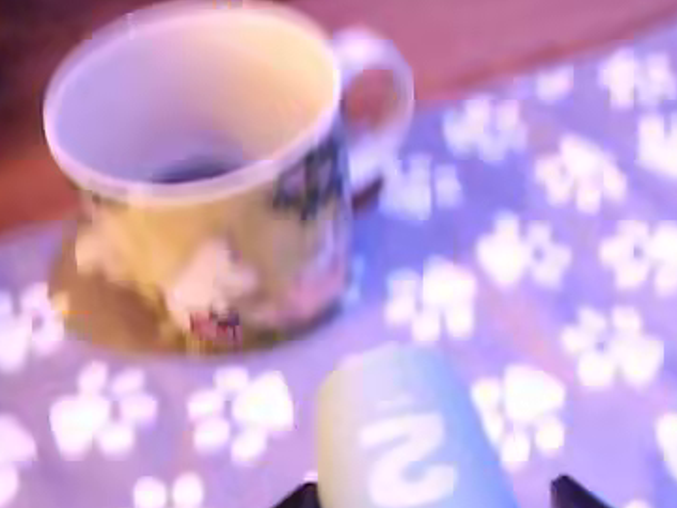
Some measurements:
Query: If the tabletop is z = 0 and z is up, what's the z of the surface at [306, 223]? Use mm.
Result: 53 mm.
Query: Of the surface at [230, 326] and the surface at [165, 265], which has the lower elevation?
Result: The surface at [230, 326].
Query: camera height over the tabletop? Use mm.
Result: 221 mm.
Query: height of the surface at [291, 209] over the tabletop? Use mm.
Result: 61 mm.
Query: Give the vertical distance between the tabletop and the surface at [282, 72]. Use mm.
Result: 64 mm.
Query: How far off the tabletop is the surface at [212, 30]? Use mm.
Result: 74 mm.
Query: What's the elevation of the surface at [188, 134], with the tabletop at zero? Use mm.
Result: 41 mm.
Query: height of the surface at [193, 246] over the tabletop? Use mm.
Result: 58 mm.
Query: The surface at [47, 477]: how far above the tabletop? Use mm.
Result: 0 mm.
